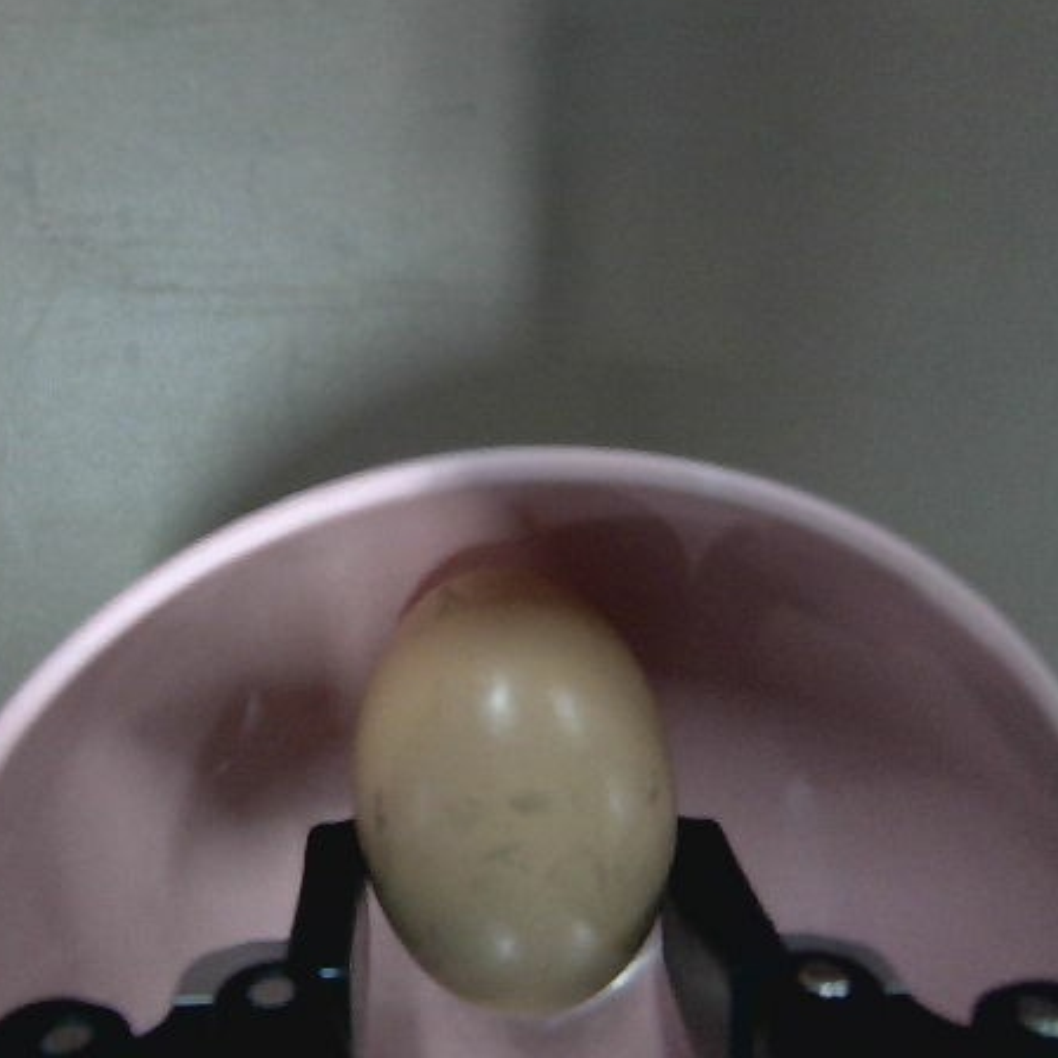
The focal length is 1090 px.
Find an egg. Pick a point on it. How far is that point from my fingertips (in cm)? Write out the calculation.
Where the fingertips would meet: pixel (511, 887), depth ≈ 16.0 cm
Egg: pixel (511, 768), depth ≈ 13.3 cm
Ahead = object depth - fingertip depth = 13.3 - 16.0 = -2.7 cm
Right of the fingertips ≈ -0.2 cm
Down from the fingertips ≈ -2.4 cm
Total distance = sqrt(ahead^2 + right^2 + down^2) = sqrt((-2.7)^2 + (-0.2)^2 + (-2.4)^2) = 3.6 cm
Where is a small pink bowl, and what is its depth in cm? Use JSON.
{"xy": [896, 763], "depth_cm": 13.8}
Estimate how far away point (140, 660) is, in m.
0.127
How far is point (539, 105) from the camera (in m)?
0.146
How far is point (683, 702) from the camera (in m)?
0.158
